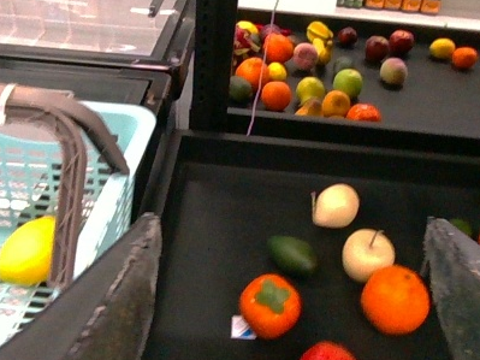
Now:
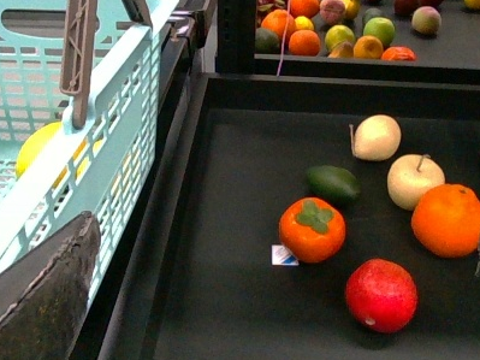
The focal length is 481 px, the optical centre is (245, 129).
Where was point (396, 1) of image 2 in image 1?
[367, 48]
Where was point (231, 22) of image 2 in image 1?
[206, 85]
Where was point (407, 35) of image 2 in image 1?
[374, 85]
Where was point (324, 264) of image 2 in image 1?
[279, 339]
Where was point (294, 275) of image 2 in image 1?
[251, 349]
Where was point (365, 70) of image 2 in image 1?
[330, 131]
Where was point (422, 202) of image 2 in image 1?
[371, 282]
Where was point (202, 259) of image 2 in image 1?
[167, 330]
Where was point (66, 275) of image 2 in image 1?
on the gripper
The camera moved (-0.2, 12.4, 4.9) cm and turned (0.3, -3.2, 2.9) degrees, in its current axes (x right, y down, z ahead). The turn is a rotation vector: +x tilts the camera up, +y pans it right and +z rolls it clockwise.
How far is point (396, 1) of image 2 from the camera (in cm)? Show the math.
Match in image 1: (367, 48)
Lens distortion: small
With the camera's turn undone = (367, 48) rotated by (-0.3, 3.2, -2.9) degrees = (392, 42)
Disparity in y = 42 - 1 = 41 px
Pixels from centre = 42 - 129 = -87 px
Depth = (focal length * move down - pixels from centre * move ahead) / disparity = (481 * 12.4 - (-87) * 4.9) / 41 = (5964.4 - (-426.3)) / 41 = 6390.7 / 41 = 155.9 cm
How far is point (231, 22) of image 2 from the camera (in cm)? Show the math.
Match in image 1: (206, 85)
Lens distortion: small
With the camera's turn undone = (206, 85) rotated by (-0.3, 3.2, -2.9) degrees = (231, 89)
Disparity in y = 89 - 22 = 67 px
Pixels from centre = 89 - 129 = -40 px
Depth = (focal length * move down - pixels from centre * move ahead) / disparity = (481 * 12.4 - (-40) * 4.9) / 67 = (5964.4 - (-196)) / 67 = 6160.4 / 67 = 91.9 cm
